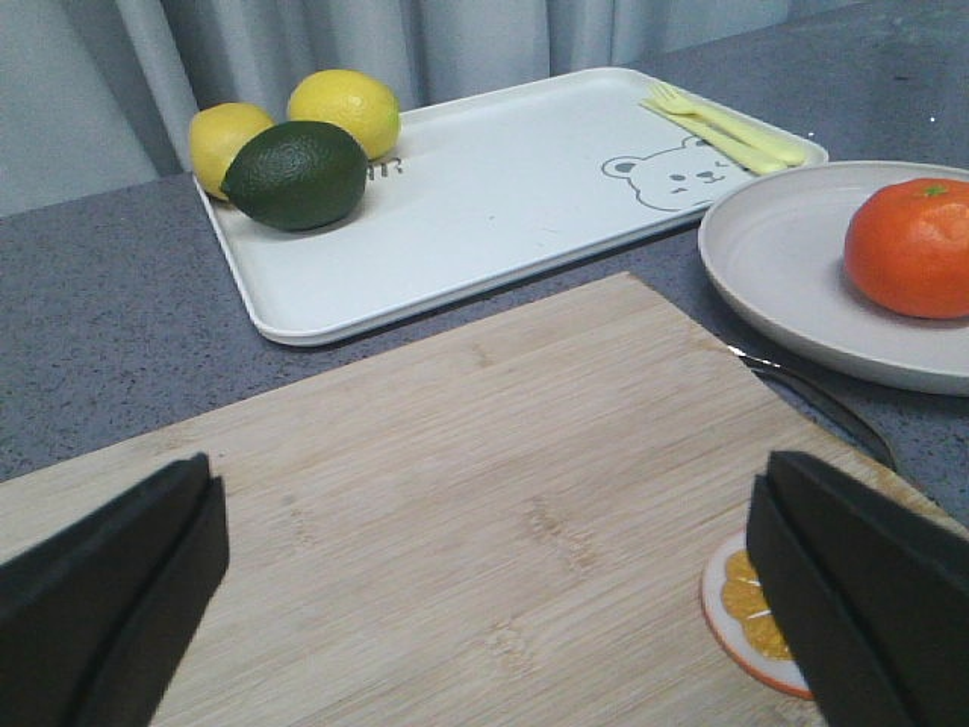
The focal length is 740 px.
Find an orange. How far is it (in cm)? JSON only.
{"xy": [906, 241], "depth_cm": 32.6}
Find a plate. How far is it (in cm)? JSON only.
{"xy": [772, 235], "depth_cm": 41.6}
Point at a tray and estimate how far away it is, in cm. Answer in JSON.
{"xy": [506, 185], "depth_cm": 50.5}
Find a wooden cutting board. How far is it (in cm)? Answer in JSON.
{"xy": [479, 514], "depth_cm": 26.5}
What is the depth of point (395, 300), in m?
0.40
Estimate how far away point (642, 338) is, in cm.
33.8
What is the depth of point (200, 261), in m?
0.46
